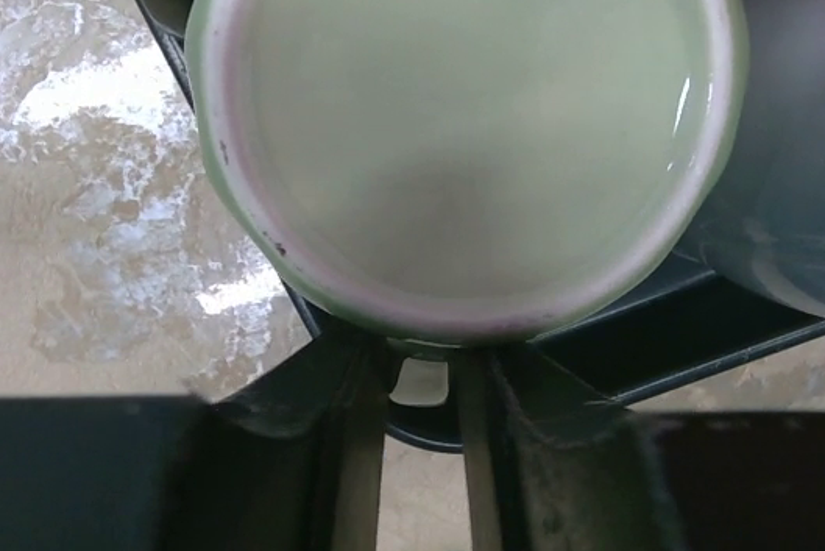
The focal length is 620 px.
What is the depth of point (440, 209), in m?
0.088
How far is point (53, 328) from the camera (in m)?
0.190
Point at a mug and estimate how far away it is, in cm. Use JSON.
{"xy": [465, 52], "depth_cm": 8.2}
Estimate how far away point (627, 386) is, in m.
0.170
